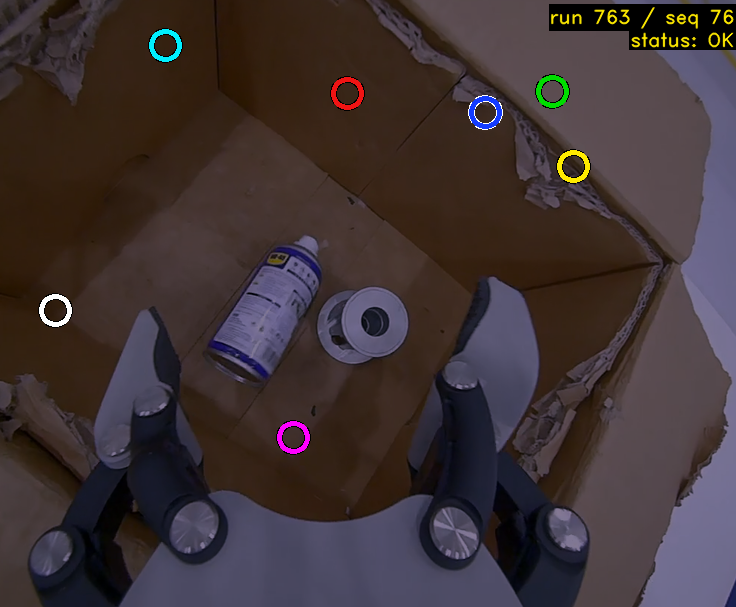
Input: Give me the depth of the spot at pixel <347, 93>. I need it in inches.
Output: 8.4 in
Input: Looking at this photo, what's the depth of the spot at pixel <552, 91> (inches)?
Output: 7.0 in
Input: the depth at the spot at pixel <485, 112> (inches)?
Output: 7.0 in
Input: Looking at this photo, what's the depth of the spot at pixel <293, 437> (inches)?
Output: 10.8 in
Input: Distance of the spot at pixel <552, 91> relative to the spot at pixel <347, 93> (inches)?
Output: 4.5 in
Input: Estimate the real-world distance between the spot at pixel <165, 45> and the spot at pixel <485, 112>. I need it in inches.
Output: 7.1 in
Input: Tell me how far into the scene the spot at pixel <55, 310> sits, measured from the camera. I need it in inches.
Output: 9.0 in
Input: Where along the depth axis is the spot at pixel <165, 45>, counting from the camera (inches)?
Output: 7.2 in
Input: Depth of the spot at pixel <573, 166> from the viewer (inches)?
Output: 7.2 in
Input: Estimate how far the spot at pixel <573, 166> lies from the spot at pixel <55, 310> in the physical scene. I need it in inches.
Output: 13.1 in
